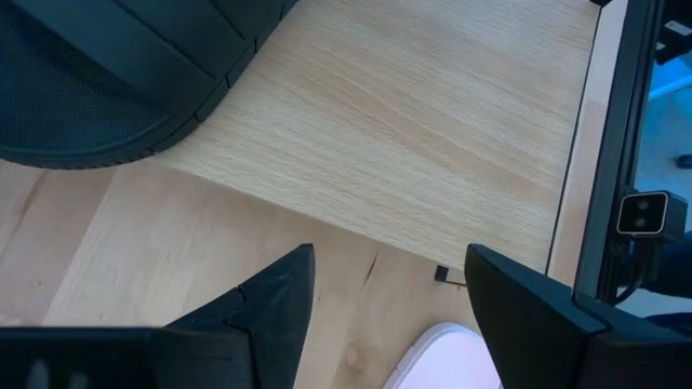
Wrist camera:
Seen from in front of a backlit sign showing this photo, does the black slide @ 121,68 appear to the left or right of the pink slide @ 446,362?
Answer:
Left.
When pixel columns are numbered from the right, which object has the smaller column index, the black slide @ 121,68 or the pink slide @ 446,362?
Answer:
The pink slide.
